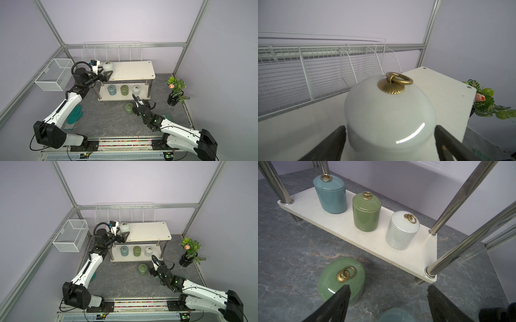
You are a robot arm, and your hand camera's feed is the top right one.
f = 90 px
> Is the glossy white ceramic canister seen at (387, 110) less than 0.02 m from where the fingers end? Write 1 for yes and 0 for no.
0
